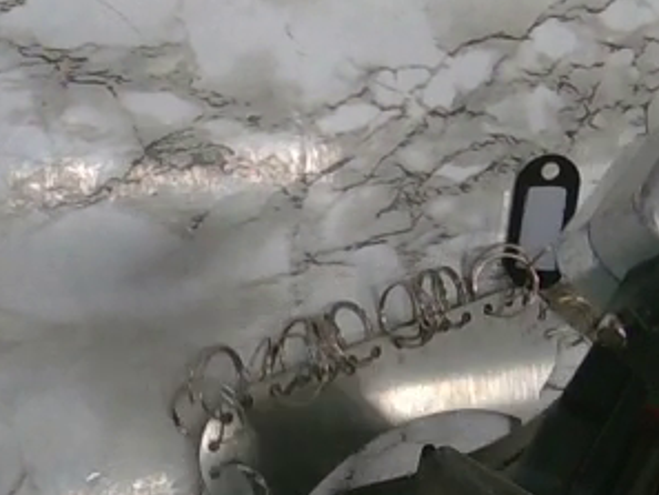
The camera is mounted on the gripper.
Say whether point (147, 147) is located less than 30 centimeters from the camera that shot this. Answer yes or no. Yes
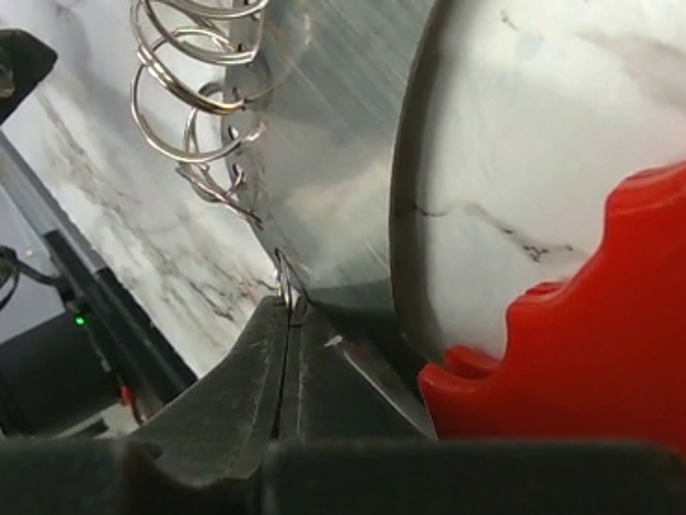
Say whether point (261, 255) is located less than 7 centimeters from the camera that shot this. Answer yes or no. No
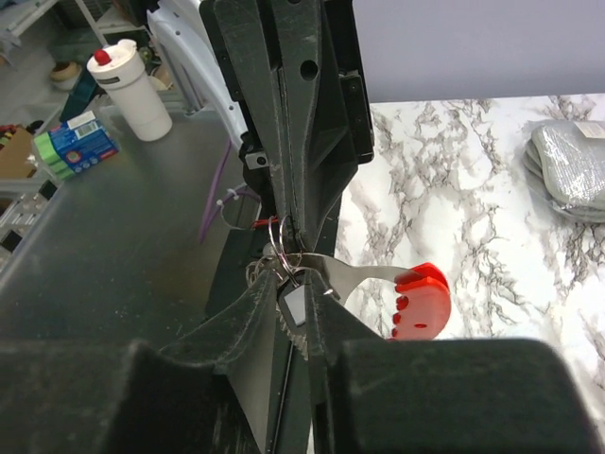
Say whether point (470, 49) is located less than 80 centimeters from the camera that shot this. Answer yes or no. Yes
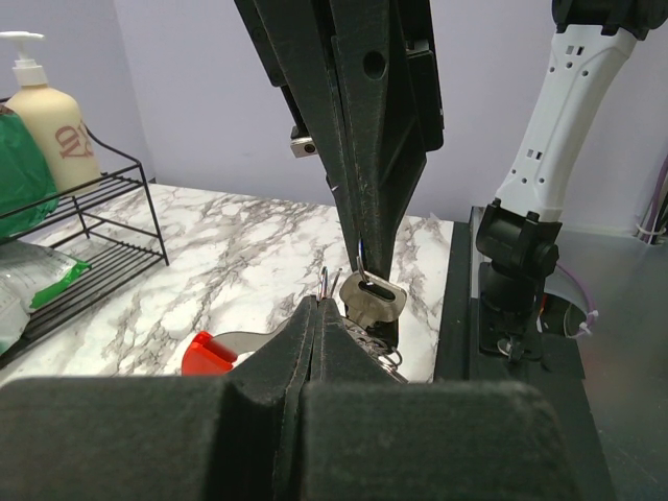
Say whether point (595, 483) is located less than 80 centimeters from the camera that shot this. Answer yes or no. Yes
